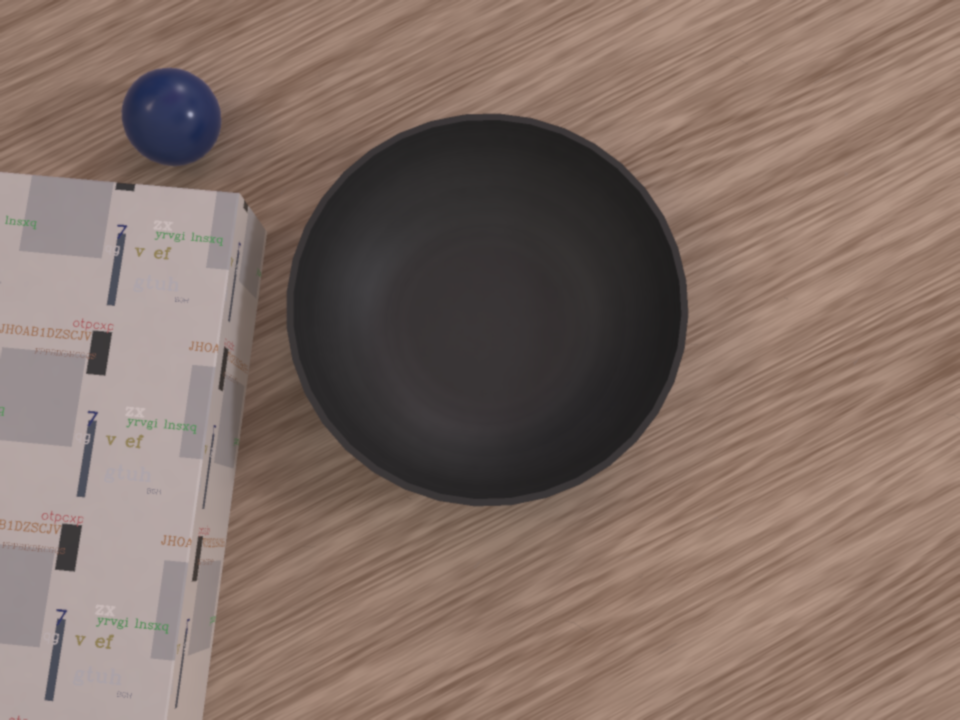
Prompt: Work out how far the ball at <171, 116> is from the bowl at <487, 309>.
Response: 164 mm

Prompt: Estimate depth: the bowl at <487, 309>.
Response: 492 mm

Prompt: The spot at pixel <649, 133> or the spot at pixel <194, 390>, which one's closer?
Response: the spot at pixel <194, 390>

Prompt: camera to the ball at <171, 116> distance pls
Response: 469 mm

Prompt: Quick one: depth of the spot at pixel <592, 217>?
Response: 483 mm

